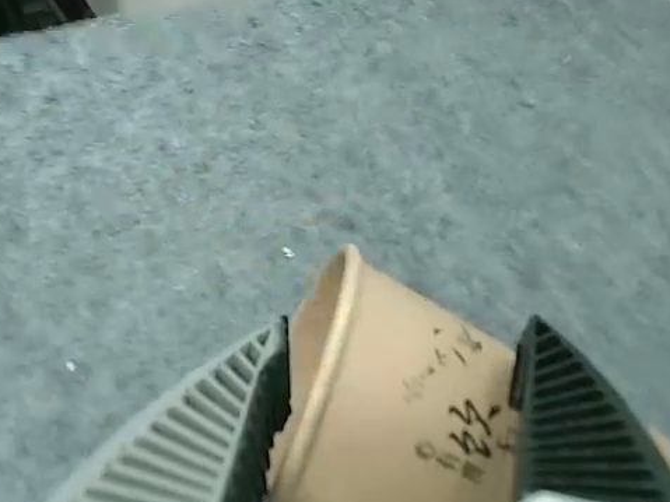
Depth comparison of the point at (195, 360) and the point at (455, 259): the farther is the point at (455, 259).
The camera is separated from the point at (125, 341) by 15.4 cm.
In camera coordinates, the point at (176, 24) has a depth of 20.6 cm.
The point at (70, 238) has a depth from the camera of 16.3 cm.
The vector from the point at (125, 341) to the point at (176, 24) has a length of 10.8 cm.
